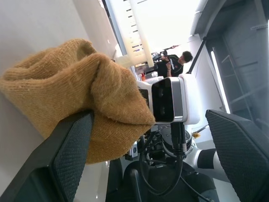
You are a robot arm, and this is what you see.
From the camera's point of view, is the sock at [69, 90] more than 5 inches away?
No
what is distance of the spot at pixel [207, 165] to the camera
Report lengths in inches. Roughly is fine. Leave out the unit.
14
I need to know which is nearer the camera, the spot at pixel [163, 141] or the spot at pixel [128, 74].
spot at pixel [128, 74]
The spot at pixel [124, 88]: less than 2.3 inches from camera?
No
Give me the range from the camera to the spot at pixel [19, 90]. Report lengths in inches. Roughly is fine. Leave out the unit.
3
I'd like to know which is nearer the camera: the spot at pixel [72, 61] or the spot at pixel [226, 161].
spot at pixel [226, 161]
